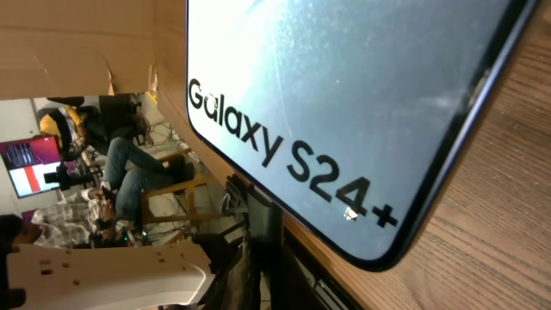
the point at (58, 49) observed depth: 25 inches
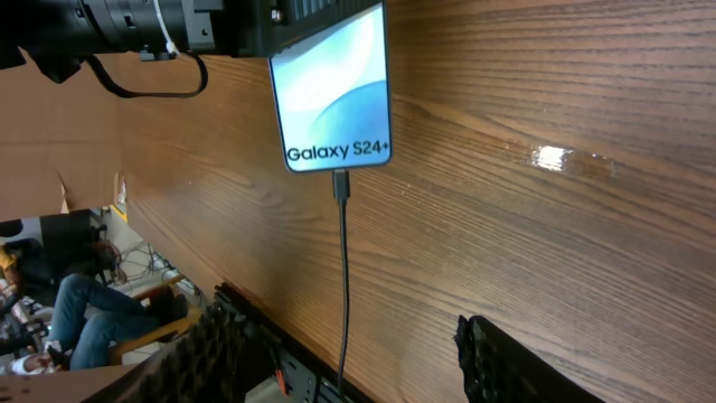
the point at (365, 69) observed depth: 9 inches
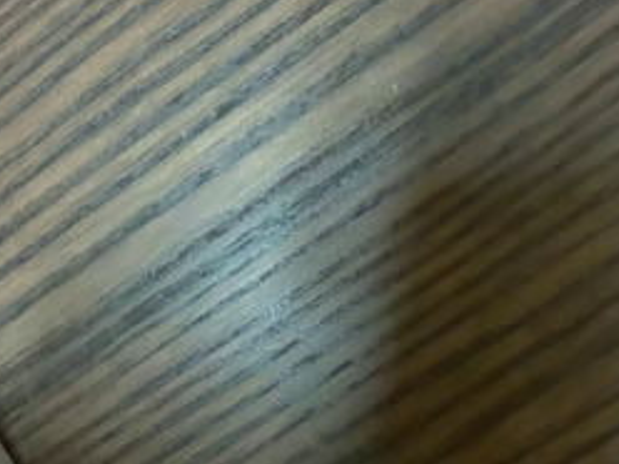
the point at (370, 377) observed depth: 4 inches
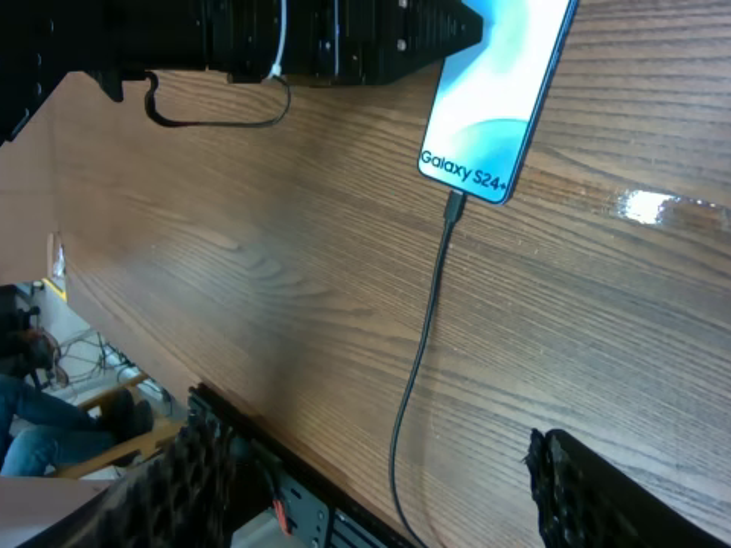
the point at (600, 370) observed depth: 12 inches
